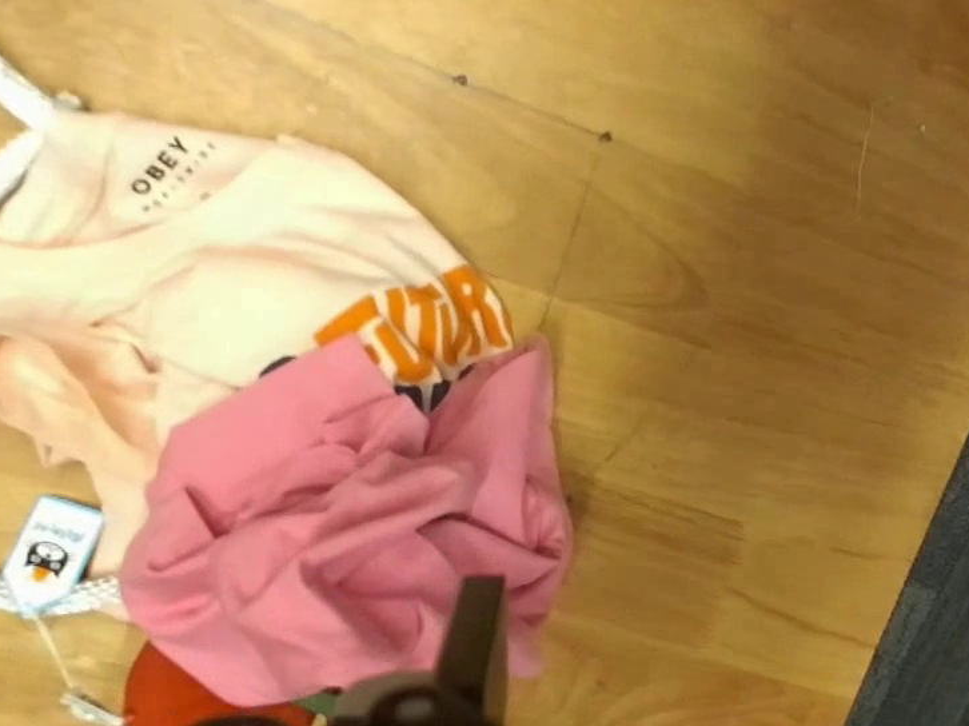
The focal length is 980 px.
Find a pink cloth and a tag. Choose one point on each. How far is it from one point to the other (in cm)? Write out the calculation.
Pink cloth: pixel (343, 501), depth ≈ 37.7 cm
Tag: pixel (64, 525), depth ≈ 44.5 cm
Offset across the image ≈ 14.4 cm
Depth offset = 44.5 − 37.7 = 6.8 cm
Distance = √(offset across the image² + depth offset²) = √(14.4² + 6.8²) = 15.9 cm
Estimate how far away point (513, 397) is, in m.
0.410
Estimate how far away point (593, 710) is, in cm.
51.4
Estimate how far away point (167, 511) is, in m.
0.393
